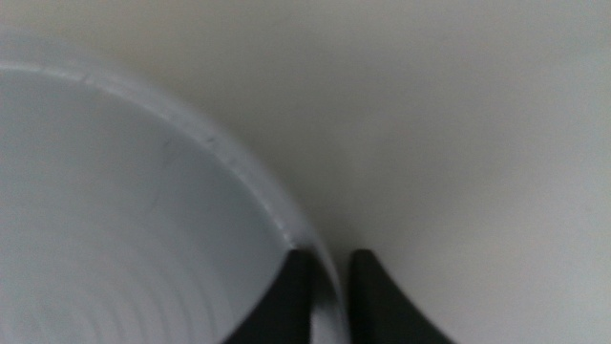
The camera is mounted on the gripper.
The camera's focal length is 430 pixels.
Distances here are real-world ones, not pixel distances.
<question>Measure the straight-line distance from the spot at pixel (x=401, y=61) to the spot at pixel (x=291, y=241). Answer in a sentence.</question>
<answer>distance from the spot at pixel (x=401, y=61) to the spot at pixel (x=291, y=241) is roughly 0.056m</answer>
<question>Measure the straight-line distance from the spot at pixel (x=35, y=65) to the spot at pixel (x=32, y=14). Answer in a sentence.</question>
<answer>distance from the spot at pixel (x=35, y=65) to the spot at pixel (x=32, y=14) is roughly 0.016m</answer>
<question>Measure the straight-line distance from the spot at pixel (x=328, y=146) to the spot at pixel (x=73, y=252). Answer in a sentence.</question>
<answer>distance from the spot at pixel (x=328, y=146) to the spot at pixel (x=73, y=252) is roughly 0.076m</answer>
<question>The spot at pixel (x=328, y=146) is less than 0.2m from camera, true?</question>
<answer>Yes</answer>
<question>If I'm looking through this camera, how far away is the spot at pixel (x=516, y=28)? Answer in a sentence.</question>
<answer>From where the picture was taken, the spot at pixel (x=516, y=28) is about 0.109m away.</answer>
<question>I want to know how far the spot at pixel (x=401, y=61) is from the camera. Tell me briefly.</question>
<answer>The spot at pixel (x=401, y=61) sits 0.113m from the camera.</answer>
